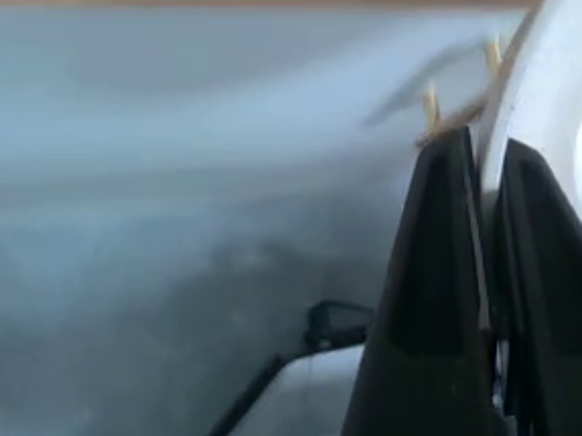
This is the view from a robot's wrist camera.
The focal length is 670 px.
the spot at (126, 357) camera distance: 0.923 m.
distance from camera to the spot at (193, 400): 0.935 m.
shallower of the spot at (53, 378) and the spot at (311, 388): The spot at (311, 388).
the spot at (276, 236) distance from viewpoint: 0.979 m.
